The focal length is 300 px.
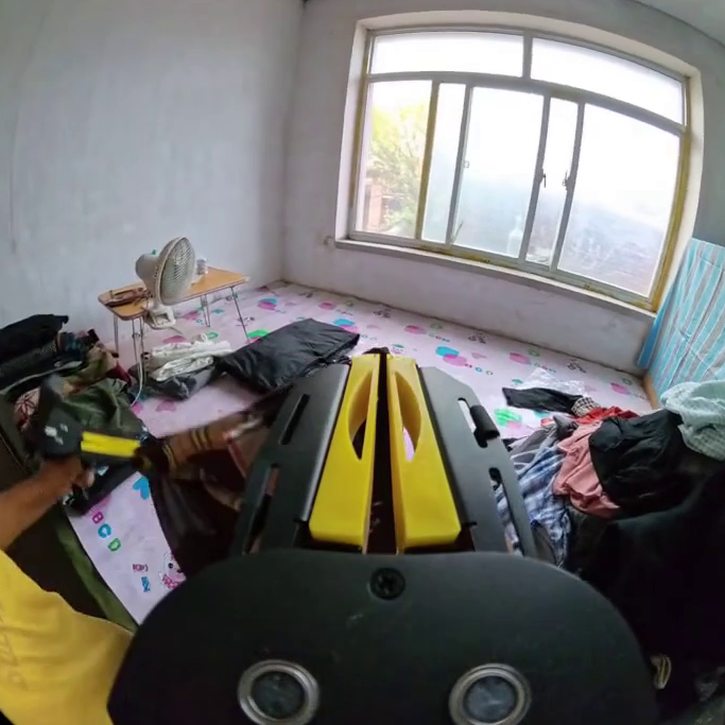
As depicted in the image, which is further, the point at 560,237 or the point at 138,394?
the point at 560,237

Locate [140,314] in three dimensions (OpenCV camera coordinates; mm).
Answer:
(-1096, -224, 1229)

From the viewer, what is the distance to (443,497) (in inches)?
2.60

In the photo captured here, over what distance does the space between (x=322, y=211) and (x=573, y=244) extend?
2340 millimetres

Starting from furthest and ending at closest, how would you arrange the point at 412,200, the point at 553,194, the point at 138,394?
1. the point at 412,200
2. the point at 553,194
3. the point at 138,394

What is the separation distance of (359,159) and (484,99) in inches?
51.47

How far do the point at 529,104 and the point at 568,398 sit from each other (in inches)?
93.06

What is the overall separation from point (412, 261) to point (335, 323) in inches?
34.91

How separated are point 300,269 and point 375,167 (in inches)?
51.13

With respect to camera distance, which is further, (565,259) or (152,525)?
(565,259)

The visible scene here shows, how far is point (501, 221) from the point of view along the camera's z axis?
87.31 inches

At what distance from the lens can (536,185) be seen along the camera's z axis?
1932mm

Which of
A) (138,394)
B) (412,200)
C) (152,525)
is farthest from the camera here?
(412,200)

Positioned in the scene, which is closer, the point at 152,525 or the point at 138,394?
the point at 152,525

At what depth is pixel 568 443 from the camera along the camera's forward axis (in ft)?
3.14

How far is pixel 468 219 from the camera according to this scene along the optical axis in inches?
92.43

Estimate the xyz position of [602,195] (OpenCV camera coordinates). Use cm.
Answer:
(194.7, -135.6, 169.5)

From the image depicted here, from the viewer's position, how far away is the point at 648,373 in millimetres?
1851

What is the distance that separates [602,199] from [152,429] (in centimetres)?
341.5

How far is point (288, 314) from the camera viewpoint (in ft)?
7.87

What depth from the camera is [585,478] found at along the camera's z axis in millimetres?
777

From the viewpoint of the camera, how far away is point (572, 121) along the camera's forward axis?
5.014 feet

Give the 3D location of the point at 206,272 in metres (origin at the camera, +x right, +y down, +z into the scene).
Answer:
(-1.057, -0.595, 1.802)
